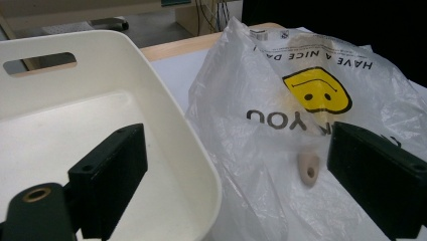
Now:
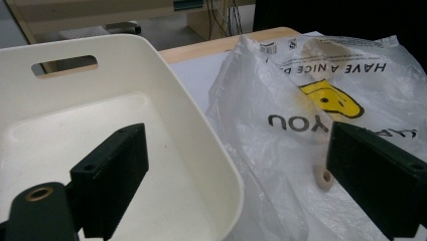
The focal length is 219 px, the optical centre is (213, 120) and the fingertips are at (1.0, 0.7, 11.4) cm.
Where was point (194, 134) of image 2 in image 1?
[174, 133]
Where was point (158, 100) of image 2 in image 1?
[141, 99]
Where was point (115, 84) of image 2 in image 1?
[96, 83]
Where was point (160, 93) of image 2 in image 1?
[142, 92]
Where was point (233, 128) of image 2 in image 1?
[211, 123]
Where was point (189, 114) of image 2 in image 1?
[169, 113]
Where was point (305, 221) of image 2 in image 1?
[287, 218]
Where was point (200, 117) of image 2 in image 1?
[181, 117]
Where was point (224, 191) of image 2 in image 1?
[201, 190]
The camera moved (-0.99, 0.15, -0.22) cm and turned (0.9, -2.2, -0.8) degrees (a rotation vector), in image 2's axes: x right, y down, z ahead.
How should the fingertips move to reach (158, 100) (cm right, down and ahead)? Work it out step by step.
Match in image 1: (141, 99)
Lens distortion: small
With the camera's turn undone = (141, 99) rotated by (-0.9, 2.2, 0.8) degrees = (151, 102)
Shift in x = 151 - 158 = -7 px, too small to triangulate
Depth ≈ 30.0 cm
Right of the camera = (x - centre x) × depth / focal length = (158 - 213) × 30.0 / 219 = -7.5 cm
Down from the camera = (y - centre y) × depth / focal length = (100 - 120) × 30.0 / 219 = -2.7 cm
Offset = (right, down, depth) - fingertips = (-7.5, -2.7, 30.0) - (1.0, 0.7, 11.4) = (-8.5, -3.4, 18.6) cm
Between the fingers? no
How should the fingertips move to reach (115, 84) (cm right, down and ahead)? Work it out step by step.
Match in image 1: (96, 83)
Lens distortion: small
With the camera's turn undone = (96, 83) rotated by (-0.9, 2.2, 0.8) degrees = (107, 86)
Shift in x = 107 - 115 = -8 px, too small to triangulate
Depth ≈ 31.3 cm
Right of the camera = (x - centre x) × depth / focal length = (115 - 213) × 31.3 / 219 = -14.0 cm
Down from the camera = (y - centre y) × depth / focal length = (84 - 120) × 31.3 / 219 = -5.1 cm
Offset = (right, down, depth) - fingertips = (-14.0, -5.1, 31.3) - (1.0, 0.7, 11.4) = (-15.0, -5.8, 19.9) cm
Between the fingers? no
